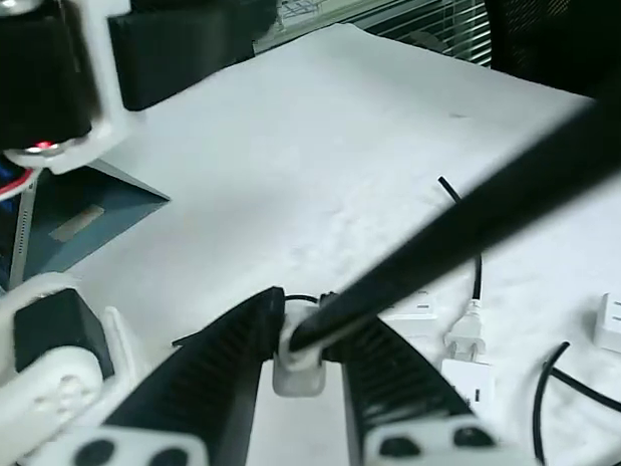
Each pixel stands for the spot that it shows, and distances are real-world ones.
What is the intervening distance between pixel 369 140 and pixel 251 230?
0.542 ft

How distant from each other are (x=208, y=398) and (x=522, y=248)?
11.82 inches

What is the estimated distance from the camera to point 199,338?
106mm

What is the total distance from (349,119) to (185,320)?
0.291 meters

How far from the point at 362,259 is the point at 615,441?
0.610ft

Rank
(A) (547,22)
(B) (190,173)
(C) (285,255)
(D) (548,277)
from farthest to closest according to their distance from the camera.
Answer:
(A) (547,22)
(B) (190,173)
(C) (285,255)
(D) (548,277)

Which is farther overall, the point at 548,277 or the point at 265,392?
the point at 548,277

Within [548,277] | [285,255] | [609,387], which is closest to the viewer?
[609,387]

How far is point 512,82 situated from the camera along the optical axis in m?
0.516

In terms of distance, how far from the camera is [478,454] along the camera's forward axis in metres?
0.071

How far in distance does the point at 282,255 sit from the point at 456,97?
0.294m

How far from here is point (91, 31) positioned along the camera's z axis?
10.9 cm

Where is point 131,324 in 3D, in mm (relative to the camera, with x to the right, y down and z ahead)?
(-128, 66, 329)

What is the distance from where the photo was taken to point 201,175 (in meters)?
0.459

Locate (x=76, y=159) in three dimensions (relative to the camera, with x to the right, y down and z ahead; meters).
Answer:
(-0.064, -0.020, 0.126)

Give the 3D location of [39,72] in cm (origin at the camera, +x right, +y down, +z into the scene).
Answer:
(-6.3, -3.7, 10.7)

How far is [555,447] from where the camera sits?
0.230 m

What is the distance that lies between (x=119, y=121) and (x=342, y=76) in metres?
0.495

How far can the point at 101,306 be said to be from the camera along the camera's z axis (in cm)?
34.5

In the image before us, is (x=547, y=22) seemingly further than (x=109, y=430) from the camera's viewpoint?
Yes

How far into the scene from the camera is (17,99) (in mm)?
108

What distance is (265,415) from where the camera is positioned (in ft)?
0.867

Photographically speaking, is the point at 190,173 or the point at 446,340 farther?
the point at 190,173
